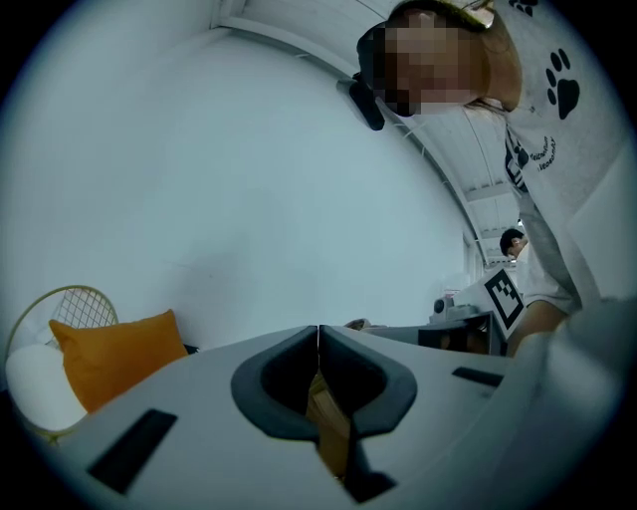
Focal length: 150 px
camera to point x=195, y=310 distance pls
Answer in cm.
43.7 centimetres from the camera.
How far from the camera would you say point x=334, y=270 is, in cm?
73.5 centimetres.
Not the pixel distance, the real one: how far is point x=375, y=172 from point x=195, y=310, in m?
Best guess: 1.295 metres.
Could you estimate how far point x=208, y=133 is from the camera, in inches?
Its depth is about 19.2 inches.
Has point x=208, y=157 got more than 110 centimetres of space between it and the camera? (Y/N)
N
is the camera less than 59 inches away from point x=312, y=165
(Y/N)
Y
